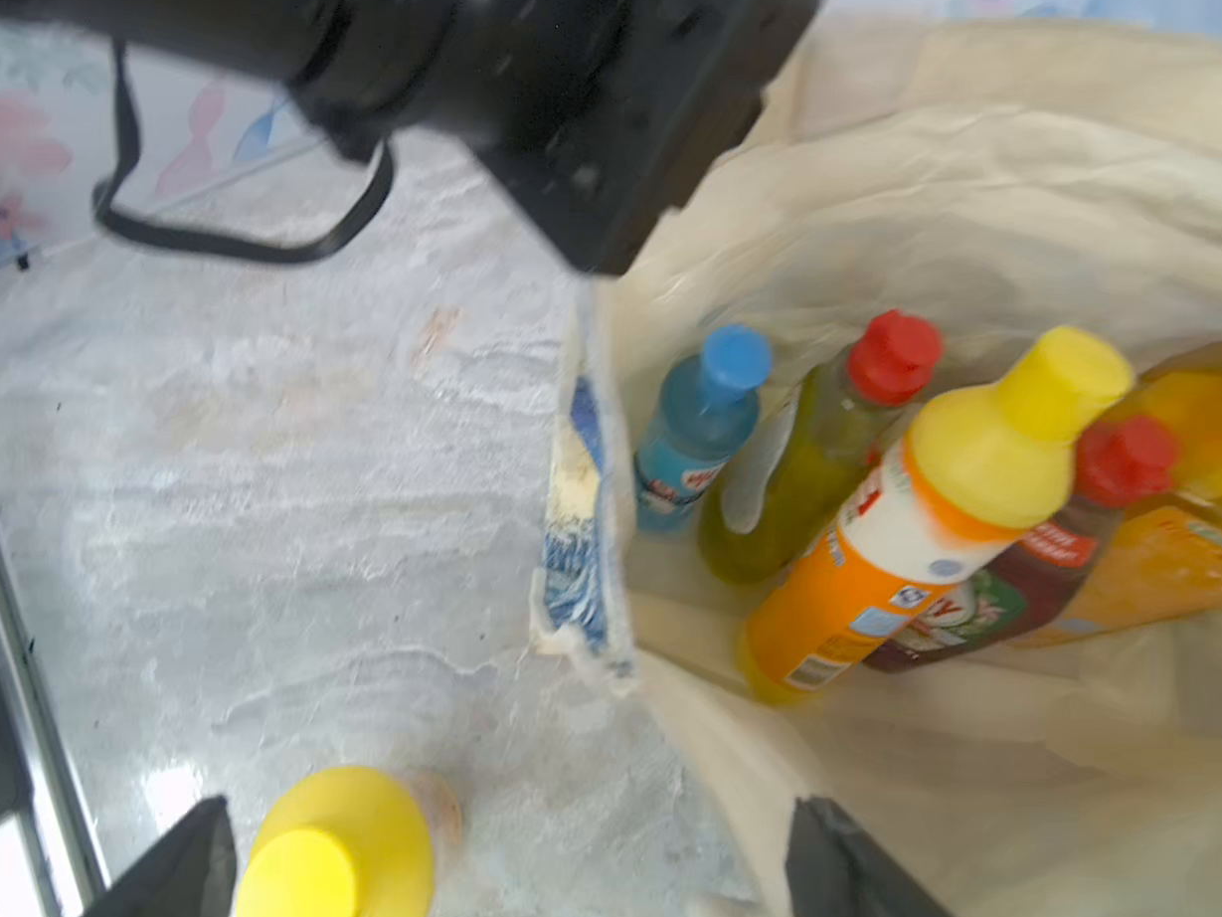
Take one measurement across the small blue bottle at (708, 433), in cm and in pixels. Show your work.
Real size ~ 4.4 cm
Endpoints: (656, 414), (740, 446)
Size in pixels = sqrt((740 - 656)**2 + (446 - 414)**2) = 90 px
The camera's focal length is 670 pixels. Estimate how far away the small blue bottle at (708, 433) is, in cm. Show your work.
Depth = focal length * real size / size in pixels = 670 * 4.4 / 90 = 32.8 cm
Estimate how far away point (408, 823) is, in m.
0.212
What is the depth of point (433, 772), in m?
0.388
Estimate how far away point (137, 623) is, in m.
0.419
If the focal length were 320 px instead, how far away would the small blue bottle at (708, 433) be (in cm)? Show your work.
Depth = focal length * real size / size in pixels = 320 * 4.4 / 90 = 15.6 cm
